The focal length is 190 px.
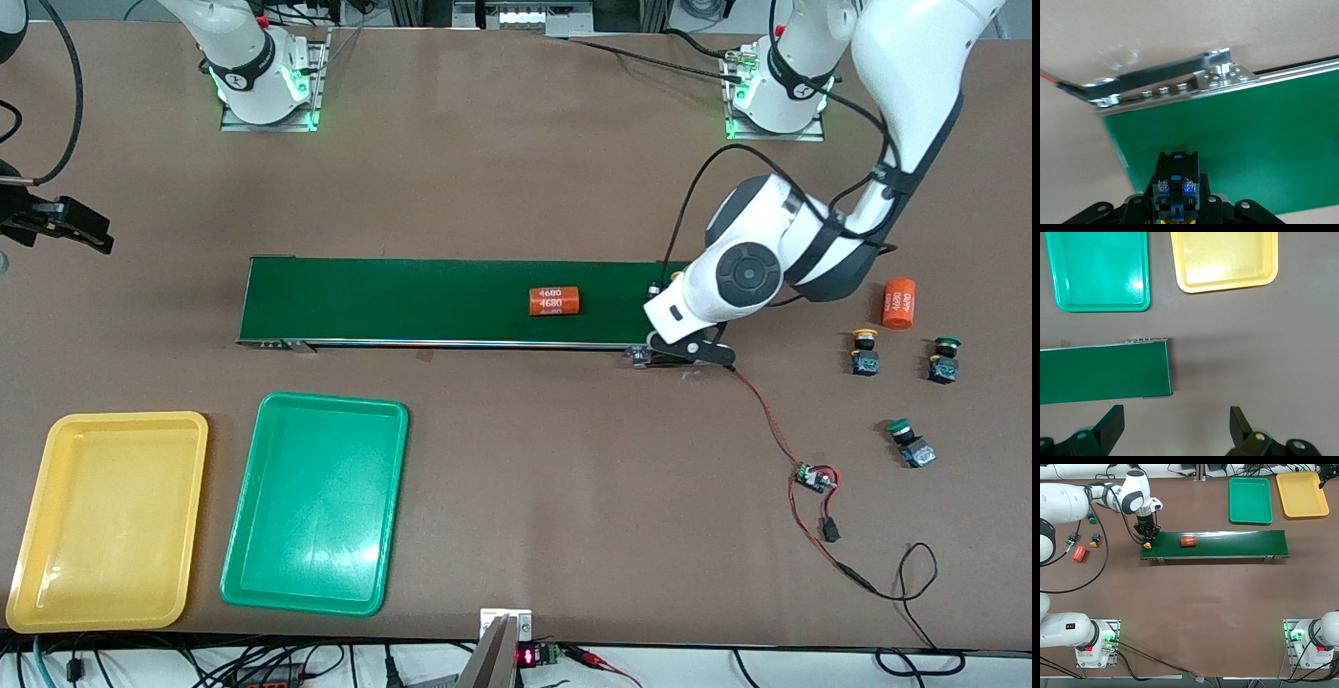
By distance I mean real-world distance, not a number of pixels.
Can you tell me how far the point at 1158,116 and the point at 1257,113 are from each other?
0.268ft

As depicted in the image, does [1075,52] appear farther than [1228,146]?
Yes

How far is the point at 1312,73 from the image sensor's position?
145 millimetres

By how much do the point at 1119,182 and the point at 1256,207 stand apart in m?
0.220

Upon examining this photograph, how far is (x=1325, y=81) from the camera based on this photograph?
147 millimetres

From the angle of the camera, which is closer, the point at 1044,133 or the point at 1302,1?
the point at 1302,1

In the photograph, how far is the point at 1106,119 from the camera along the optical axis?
15.9cm

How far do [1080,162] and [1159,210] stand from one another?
0.189m

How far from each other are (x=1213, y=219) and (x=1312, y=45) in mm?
206

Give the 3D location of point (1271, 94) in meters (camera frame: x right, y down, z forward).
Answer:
(0.065, -0.014, 0.151)

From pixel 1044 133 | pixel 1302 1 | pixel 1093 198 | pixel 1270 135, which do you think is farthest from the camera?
pixel 1093 198

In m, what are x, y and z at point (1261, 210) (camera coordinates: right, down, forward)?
(0.040, 0.054, 0.104)

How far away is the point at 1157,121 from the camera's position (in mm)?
159

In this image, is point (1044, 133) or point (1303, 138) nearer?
point (1303, 138)

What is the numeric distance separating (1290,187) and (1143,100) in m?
0.165

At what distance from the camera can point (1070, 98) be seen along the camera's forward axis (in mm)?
220

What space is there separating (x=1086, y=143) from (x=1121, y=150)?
0.332ft

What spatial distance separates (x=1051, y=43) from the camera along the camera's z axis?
7.74 inches

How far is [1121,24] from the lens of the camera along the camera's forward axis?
0.191 m

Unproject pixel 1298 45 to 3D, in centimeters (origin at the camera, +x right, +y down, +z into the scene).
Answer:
(11.7, -7.2, 20.3)

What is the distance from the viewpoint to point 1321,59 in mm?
210

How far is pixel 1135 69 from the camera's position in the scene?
8.24 inches

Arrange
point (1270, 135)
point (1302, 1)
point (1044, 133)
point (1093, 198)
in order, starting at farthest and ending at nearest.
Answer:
point (1093, 198) > point (1044, 133) > point (1302, 1) > point (1270, 135)
